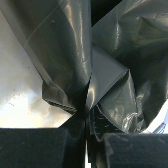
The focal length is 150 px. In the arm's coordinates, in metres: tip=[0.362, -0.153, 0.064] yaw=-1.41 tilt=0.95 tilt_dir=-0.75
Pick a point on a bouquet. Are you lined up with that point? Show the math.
Bouquet: at (60, 52)
Spot straight below the gripper: (88, 103)
Gap right in the picture ≈ -0.039 m
Gap up in the picture ≈ 0.055 m
Picture right, in the arm's axes = (cos(yaw), sin(yaw)) = (cos(-1.41), sin(-1.41)) = (0.160, -0.987)
Picture up, in the arm's axes = (-sin(yaw), cos(yaw)) = (0.987, 0.160)
Move = gap right · picture right + gap up · picture up = -0.039 · (0.160, -0.987) + 0.055 · (0.987, 0.160) = (0.048, 0.047) m
Goal = tip + move = (0.362, -0.153) + (0.048, 0.047) = (0.410, -0.106) m
Length of the move = √(0.048² + 0.047²) = 0.067 m
Lined up (within 0.02 m)? 0.067 ≥ 0.02, so no
